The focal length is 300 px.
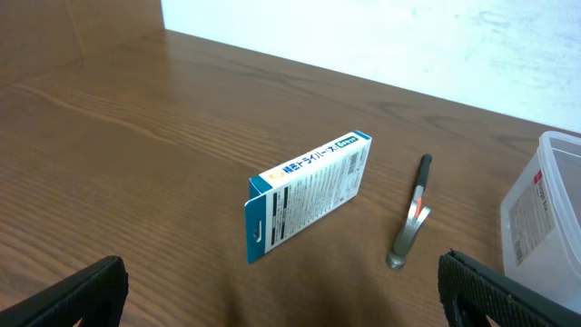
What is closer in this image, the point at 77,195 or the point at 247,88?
the point at 77,195

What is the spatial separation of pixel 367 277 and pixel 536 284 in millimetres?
129

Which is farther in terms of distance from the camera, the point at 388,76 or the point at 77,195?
the point at 388,76

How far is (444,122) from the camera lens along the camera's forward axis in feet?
1.633

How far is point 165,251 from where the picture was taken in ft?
0.856

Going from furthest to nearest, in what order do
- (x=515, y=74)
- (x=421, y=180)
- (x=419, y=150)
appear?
(x=515, y=74)
(x=419, y=150)
(x=421, y=180)

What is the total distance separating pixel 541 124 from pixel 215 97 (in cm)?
57.8

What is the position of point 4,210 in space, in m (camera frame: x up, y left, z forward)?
(-0.043, 0.271, 0.274)

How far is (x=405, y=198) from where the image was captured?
0.346m

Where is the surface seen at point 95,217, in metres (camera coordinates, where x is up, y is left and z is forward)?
(-0.051, 0.188, 0.279)

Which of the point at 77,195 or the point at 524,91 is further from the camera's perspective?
the point at 524,91

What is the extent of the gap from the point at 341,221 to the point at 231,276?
0.407 feet

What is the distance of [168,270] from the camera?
0.813 feet

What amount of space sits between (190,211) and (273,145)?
0.473 ft

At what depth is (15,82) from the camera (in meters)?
0.443

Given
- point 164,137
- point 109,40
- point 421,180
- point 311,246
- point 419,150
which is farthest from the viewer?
point 109,40

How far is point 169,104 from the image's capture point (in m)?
0.444

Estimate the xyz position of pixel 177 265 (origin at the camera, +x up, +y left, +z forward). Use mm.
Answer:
(-87, 99, 252)

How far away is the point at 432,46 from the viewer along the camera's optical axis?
51.9 cm

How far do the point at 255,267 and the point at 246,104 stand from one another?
283 millimetres

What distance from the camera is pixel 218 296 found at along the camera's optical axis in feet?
0.774

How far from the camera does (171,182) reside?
1.064 feet

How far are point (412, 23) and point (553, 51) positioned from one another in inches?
8.62
